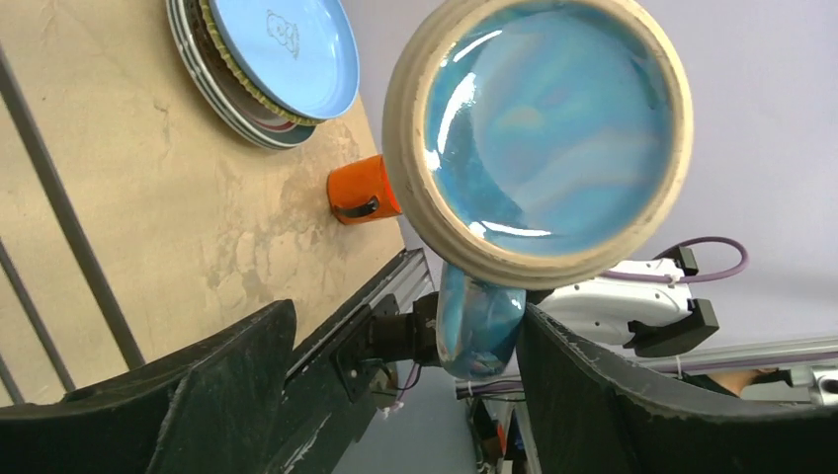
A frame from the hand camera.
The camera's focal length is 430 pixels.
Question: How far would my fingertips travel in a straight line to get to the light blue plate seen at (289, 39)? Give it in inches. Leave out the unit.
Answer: 16.1

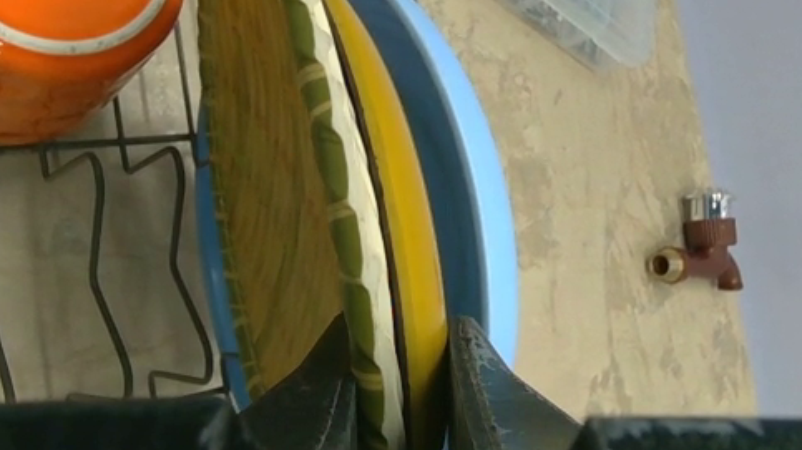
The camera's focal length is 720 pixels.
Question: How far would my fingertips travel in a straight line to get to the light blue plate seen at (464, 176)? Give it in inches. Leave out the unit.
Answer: 1.5

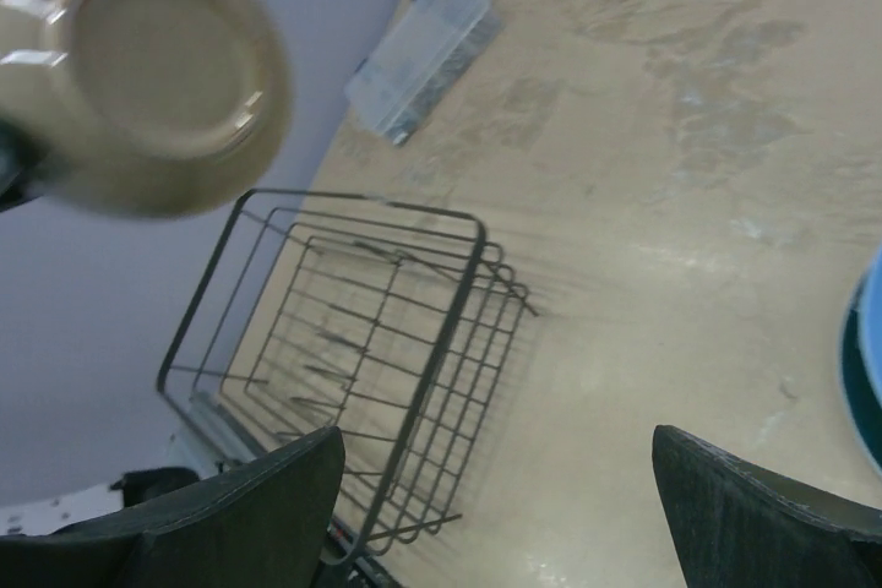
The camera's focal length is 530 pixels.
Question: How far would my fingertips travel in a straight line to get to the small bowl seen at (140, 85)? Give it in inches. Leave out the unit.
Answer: 6.1

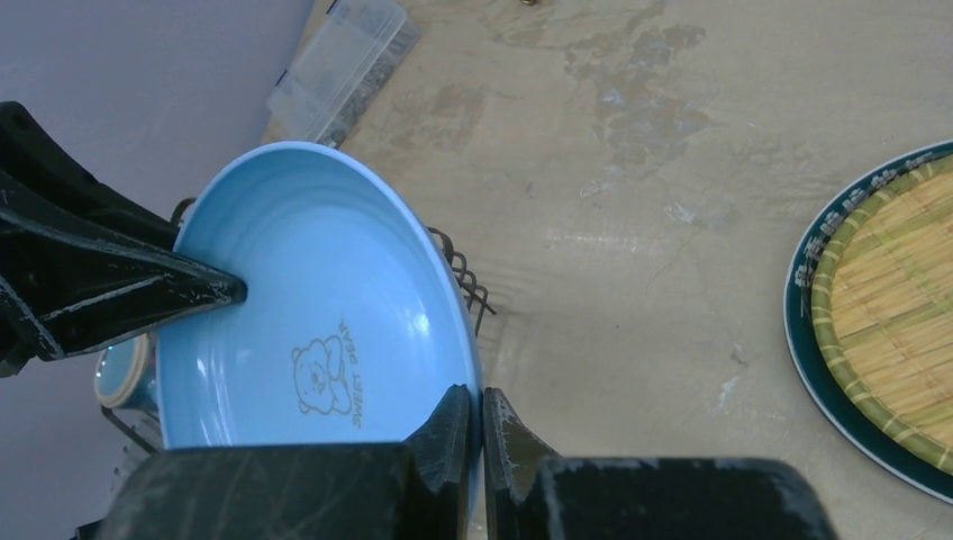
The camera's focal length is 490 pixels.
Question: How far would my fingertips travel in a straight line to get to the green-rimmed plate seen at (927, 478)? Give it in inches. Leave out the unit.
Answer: 9.7

